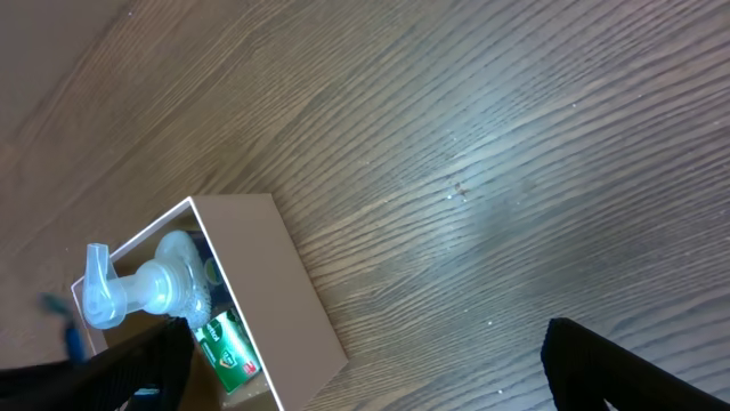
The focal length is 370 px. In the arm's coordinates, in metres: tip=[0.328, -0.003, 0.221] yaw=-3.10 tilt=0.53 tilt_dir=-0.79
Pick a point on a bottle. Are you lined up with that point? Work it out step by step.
Bottle: pixel (149, 291)
Spot straight below the gripper: (466, 235)
Gap right in the picture ≈ -0.212 m
Gap up in the picture ≈ -0.038 m
Picture right, in the arm's axes = (cos(yaw), sin(yaw)) = (cos(-3.10), sin(-3.10)) = (-0.999, -0.042)
Picture up, in the arm's axes = (-sin(yaw), cos(yaw)) = (0.042, -0.999)
Move = gap right * picture right + gap up * picture up = -0.212 * (-0.999, -0.042) + (-0.038) * (0.042, -0.999) = (0.210, 0.047) m
Goal = tip + move = (0.328, -0.003) + (0.210, 0.047) = (0.538, 0.044) m
Distance to move = sqrt(0.210^2 + 0.047^2) = 0.215 m
Lined up (within 0.02 m)? 0.215 >= 0.02, so no
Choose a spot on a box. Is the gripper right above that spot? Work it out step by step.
Box: pixel (286, 296)
Spot straight below the gripper: (466, 235)
Gap right in the picture ≈ -0.147 m
Gap up in the picture ≈ -0.057 m
Picture right, in the arm's axes = (cos(yaw), sin(yaw)) = (cos(-3.10), sin(-3.10)) = (-0.999, -0.042)
Picture up, in the arm's axes = (-sin(yaw), cos(yaw)) = (0.042, -0.999)
Move = gap right * picture right + gap up * picture up = -0.147 * (-0.999, -0.042) + (-0.057) * (0.042, -0.999) = (0.144, 0.063) m
Goal = tip + move = (0.328, -0.003) + (0.144, 0.063) = (0.472, 0.060) m
Distance to move = sqrt(0.144^2 + 0.063^2) = 0.157 m
Lined up (within 0.02 m)? 0.157 >= 0.02, so no
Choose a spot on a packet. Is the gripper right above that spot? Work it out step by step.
Packet: pixel (228, 348)
Spot straight below the gripper: (466, 235)
Gap right in the picture ≈ -0.236 m
Gap up in the picture ≈ -0.129 m
Picture right, in the arm's axes = (cos(yaw), sin(yaw)) = (cos(-3.10), sin(-3.10)) = (-0.999, -0.042)
Picture up, in the arm's axes = (-sin(yaw), cos(yaw)) = (0.042, -0.999)
Move = gap right * picture right + gap up * picture up = -0.236 * (-0.999, -0.042) + (-0.129) * (0.042, -0.999) = (0.230, 0.139) m
Goal = tip + move = (0.328, -0.003) + (0.230, 0.139) = (0.558, 0.136) m
Distance to move = sqrt(0.230^2 + 0.139^2) = 0.269 m
Lined up (within 0.02 m)? 0.269 >= 0.02, so no
